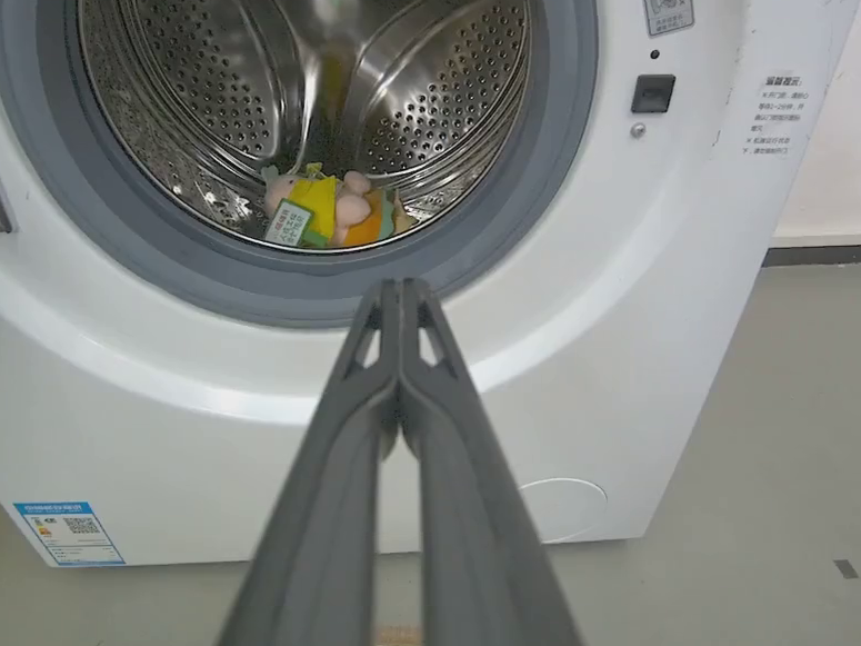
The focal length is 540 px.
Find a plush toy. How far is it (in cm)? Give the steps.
Location: (330, 211)
Endpoints: (265, 208), (399, 201)
Span in the image = sqrt((399 - 265)^2 + (208 - 201)^2) = 134 px
Actual span: about 13.8 cm
Depth = focal length * actual span / span in the image = 540 * 13.8 / 134 = 55.6 cm
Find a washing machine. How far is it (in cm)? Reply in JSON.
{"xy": [39, 58], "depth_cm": 29.5}
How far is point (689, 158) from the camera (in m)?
0.332
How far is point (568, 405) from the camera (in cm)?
43.4
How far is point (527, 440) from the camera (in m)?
0.456
